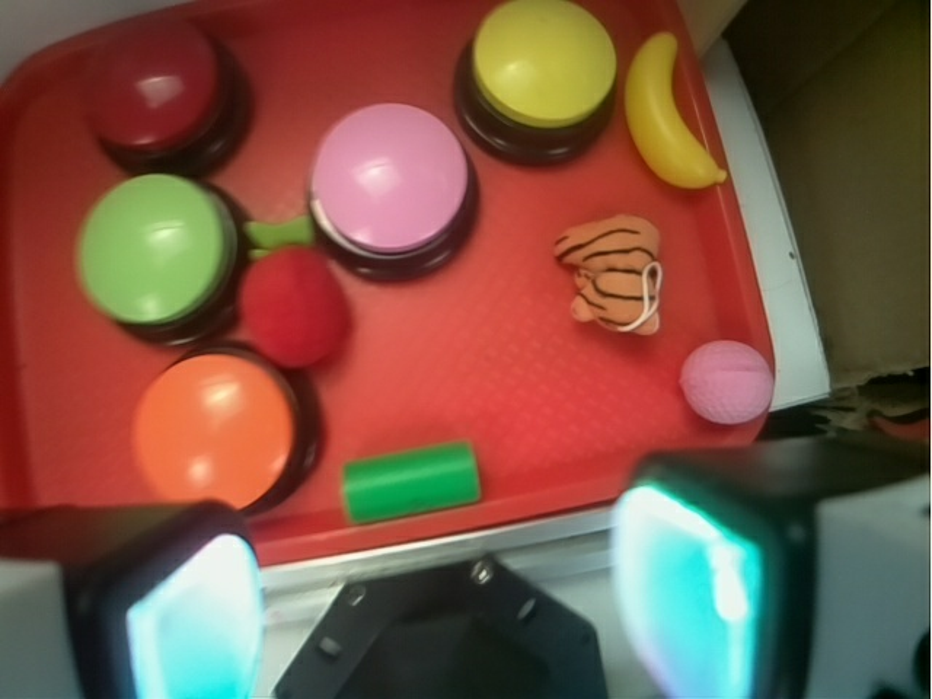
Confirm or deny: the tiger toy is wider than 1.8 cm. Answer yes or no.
yes
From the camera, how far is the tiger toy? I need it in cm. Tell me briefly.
The depth of the tiger toy is 23.8 cm.
